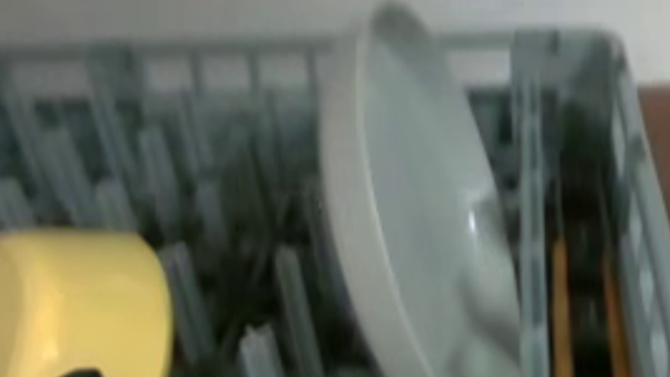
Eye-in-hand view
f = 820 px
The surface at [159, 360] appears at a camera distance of 35 cm.
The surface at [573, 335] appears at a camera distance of 40 cm.
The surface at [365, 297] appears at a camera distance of 27 cm.
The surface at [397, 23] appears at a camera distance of 34 cm.
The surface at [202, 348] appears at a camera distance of 44 cm.
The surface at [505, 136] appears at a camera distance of 56 cm.
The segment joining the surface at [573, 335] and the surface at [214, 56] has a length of 32 cm.
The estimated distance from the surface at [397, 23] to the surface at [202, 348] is 20 cm.
